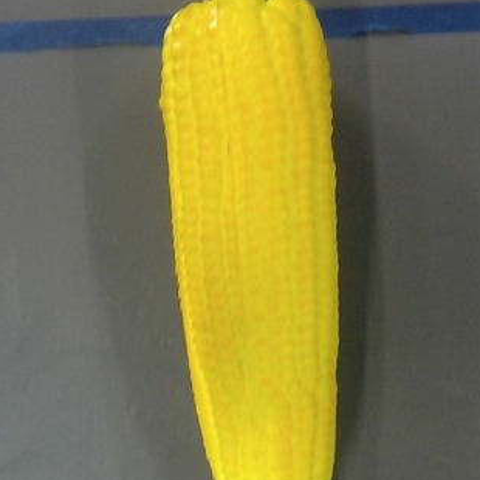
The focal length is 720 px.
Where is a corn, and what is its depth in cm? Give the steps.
Position in the image: (246, 76)
Endpoints: (178, 285), (336, 278)
Size in the image = sqrt((336 - 178)^2 + (285 - 278)^2) = 158 px
True size: about 4.7 cm
Distance from the camera = focal length * true size / size in the image = 720 * 4.7 / 158 = 21.4 cm
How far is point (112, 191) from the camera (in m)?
0.240
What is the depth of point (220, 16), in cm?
19.8
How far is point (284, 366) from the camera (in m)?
0.205
